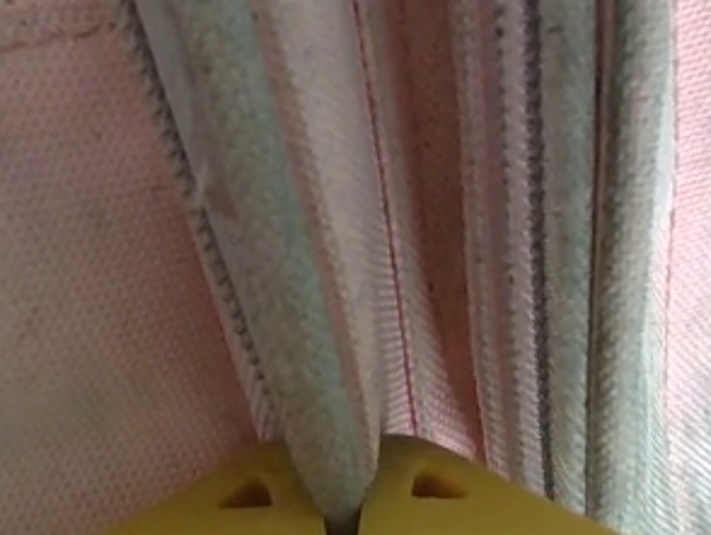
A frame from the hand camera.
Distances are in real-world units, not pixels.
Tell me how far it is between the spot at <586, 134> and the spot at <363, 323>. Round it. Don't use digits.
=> Three centimetres.
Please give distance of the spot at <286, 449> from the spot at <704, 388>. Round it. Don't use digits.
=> Five centimetres.
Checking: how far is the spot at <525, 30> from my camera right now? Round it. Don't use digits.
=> Eight centimetres.
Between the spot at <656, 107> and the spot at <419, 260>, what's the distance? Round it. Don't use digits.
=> Three centimetres.
